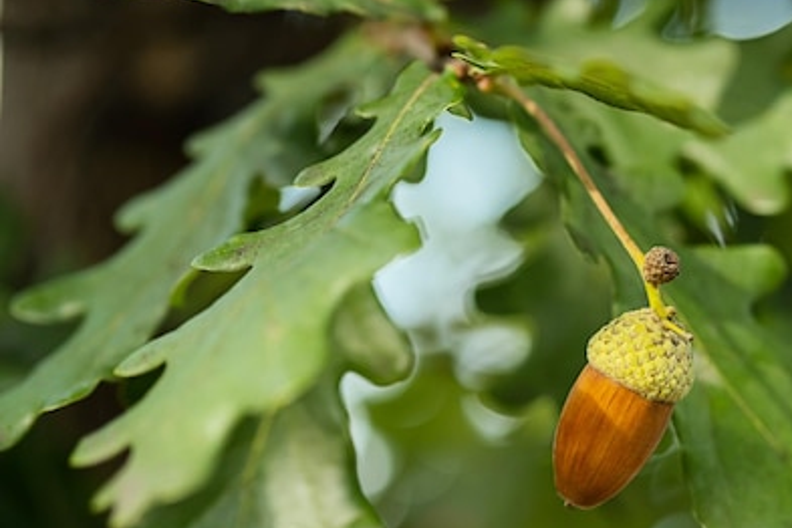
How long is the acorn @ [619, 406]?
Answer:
Around 3.0 centimetres.
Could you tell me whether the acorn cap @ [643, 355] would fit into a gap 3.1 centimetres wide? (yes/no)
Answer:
Yes.
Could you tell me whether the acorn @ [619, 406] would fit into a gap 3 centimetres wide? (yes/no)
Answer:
Yes.
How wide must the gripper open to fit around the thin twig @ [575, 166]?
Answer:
Around 0.2 centimetres.
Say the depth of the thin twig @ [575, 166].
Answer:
Around 33.9 centimetres.
